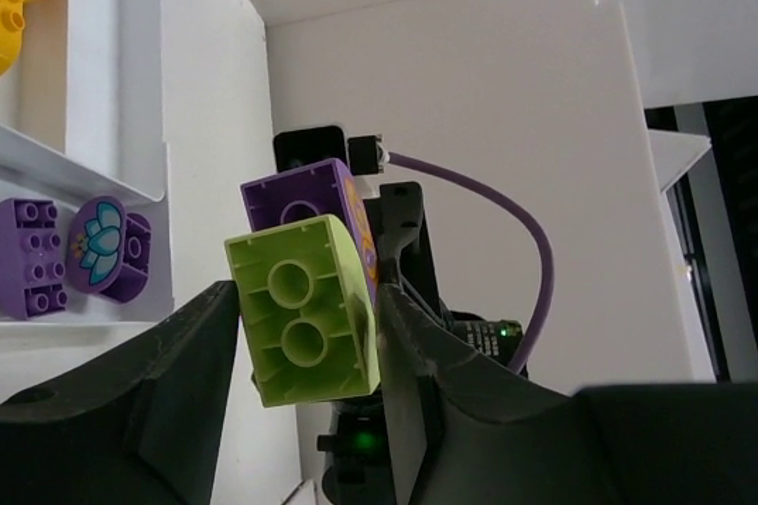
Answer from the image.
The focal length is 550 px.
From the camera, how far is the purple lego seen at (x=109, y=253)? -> 33.0 cm.
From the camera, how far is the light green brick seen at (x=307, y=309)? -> 14.5 cm.
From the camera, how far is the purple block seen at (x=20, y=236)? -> 28.2 cm.
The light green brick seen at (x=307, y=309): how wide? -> 3.4 cm.
